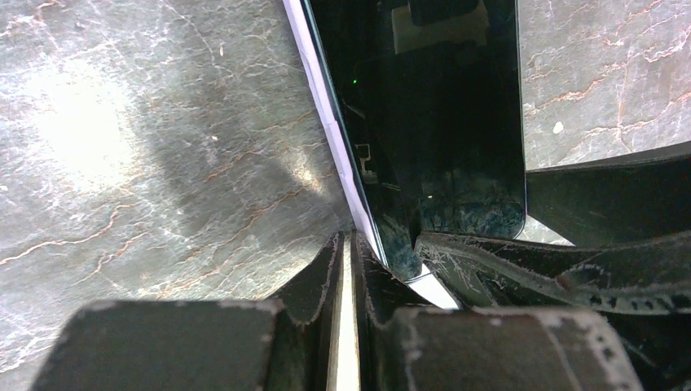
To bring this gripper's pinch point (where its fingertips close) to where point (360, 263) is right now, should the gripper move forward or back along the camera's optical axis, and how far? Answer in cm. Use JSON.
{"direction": "back", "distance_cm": 4.5}

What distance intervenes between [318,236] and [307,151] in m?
0.037

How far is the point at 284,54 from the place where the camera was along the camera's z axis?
0.388 ft

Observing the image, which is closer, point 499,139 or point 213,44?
point 213,44

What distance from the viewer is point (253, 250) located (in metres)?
0.138

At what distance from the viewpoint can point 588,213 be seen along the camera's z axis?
0.453 ft

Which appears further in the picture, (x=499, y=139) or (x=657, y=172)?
(x=499, y=139)

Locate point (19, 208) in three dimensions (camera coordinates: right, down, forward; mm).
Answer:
(-97, 3, 102)

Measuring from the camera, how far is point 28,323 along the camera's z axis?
4.44 inches

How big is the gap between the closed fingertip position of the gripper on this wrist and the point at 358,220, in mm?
10

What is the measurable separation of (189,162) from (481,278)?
4.03 inches

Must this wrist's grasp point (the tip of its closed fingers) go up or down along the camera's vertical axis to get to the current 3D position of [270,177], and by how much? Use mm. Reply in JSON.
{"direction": "up", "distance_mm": 26}

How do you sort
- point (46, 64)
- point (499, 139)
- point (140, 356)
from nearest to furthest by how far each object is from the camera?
point (140, 356), point (46, 64), point (499, 139)

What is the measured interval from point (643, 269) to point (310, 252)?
0.111 m

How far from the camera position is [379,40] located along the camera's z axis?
122mm

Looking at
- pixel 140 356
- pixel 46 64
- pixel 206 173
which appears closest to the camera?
pixel 140 356

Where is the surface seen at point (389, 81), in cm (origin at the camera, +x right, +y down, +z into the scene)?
(1.4, -4.1, 12.7)

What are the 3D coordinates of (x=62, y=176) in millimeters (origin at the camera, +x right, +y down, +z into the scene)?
(-86, -6, 103)

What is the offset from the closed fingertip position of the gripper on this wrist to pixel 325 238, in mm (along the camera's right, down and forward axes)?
(-9, -1, 1)

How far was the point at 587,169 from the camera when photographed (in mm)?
132

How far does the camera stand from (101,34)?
0.316 ft

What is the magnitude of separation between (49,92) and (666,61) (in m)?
0.300

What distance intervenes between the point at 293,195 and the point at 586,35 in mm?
166

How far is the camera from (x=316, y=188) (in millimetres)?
140

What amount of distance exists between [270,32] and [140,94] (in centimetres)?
4.5

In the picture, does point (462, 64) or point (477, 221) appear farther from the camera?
point (477, 221)

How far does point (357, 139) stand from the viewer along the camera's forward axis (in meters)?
0.129
